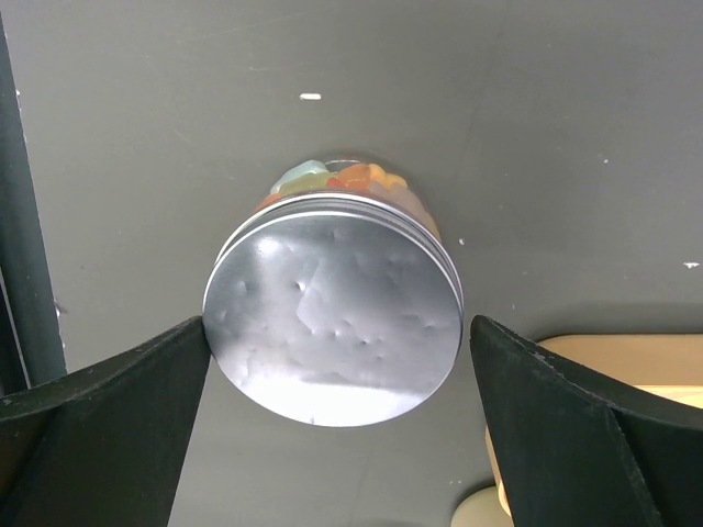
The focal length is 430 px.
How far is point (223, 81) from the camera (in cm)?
16.6
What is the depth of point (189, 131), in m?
0.18
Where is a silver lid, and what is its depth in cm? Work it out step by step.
Location: (335, 318)
Edges: (246, 219), (438, 387)
Span in the image = sqrt((438 - 246)^2 + (387 - 219)^2) = 255 px
Actual span ≈ 8.3 cm
Depth = focal length * actual span / span in the image = 430 * 8.3 / 255 = 14.0 cm
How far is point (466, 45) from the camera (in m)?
0.16
